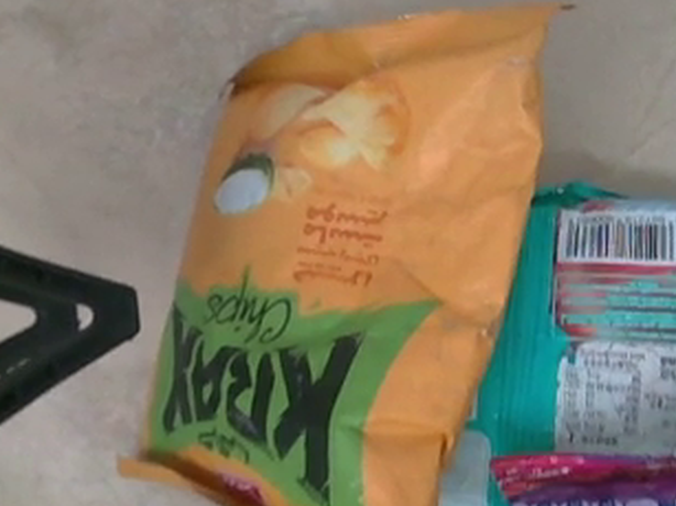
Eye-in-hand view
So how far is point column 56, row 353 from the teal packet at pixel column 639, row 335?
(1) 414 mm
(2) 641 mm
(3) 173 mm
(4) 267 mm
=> 3
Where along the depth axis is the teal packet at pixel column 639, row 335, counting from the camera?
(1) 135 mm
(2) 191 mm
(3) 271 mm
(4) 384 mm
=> 3
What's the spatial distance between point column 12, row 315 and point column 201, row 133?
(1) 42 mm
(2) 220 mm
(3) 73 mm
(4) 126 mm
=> 4
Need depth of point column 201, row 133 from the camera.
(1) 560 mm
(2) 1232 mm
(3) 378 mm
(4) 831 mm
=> 3
